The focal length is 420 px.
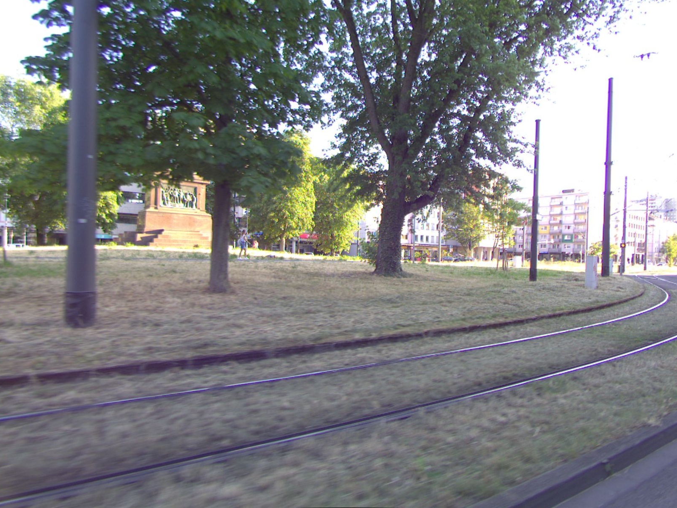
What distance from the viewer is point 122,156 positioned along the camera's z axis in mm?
7122

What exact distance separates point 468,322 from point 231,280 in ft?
21.7

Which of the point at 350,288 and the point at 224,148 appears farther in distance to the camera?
the point at 350,288

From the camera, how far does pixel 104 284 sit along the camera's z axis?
32.4 feet

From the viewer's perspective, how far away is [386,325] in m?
7.14

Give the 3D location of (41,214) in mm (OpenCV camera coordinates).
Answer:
(-29628, -3760, 42528)

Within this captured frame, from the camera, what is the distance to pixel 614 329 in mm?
7869

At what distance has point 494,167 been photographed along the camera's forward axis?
51.2 ft

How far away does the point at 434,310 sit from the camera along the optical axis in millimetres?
8450

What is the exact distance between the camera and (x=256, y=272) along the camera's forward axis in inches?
548

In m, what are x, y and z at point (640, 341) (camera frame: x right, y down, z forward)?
(5.29, 1.47, 7.14)

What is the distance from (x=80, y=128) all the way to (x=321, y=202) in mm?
55811

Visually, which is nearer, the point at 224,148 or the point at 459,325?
the point at 459,325

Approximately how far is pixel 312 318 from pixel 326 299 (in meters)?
1.74

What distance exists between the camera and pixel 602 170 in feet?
80.9

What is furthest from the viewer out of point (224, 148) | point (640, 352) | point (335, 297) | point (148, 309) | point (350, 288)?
point (350, 288)

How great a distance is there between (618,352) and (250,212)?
1967 inches

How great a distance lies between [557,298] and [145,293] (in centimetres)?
1069

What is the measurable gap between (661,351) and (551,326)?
2132 millimetres

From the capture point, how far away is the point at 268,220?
54.1 metres

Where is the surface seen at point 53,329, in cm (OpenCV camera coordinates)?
(-395, 100, 591)

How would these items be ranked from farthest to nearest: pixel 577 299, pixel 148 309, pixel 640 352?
pixel 577 299
pixel 148 309
pixel 640 352
